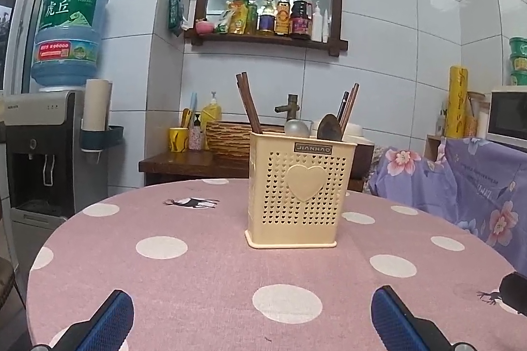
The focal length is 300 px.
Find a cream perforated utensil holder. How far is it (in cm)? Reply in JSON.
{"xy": [298, 179], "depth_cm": 38.5}
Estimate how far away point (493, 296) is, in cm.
28.9
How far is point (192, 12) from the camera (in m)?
1.235
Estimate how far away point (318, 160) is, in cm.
38.2
